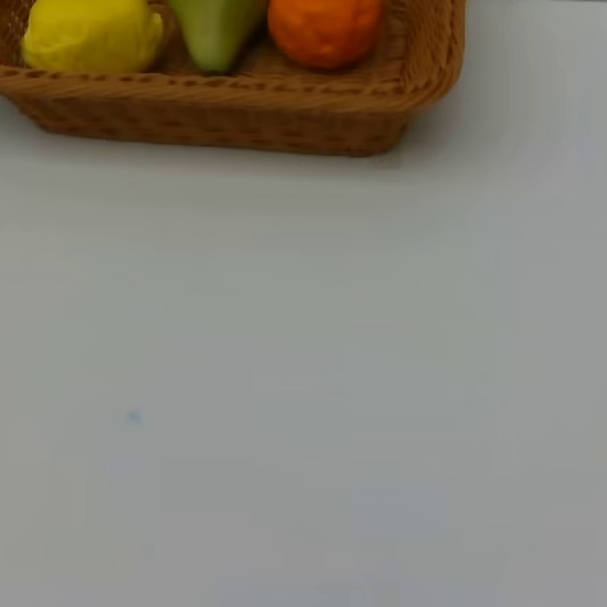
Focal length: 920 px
- the orange-tan basket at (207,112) horizontal side vs hand: left
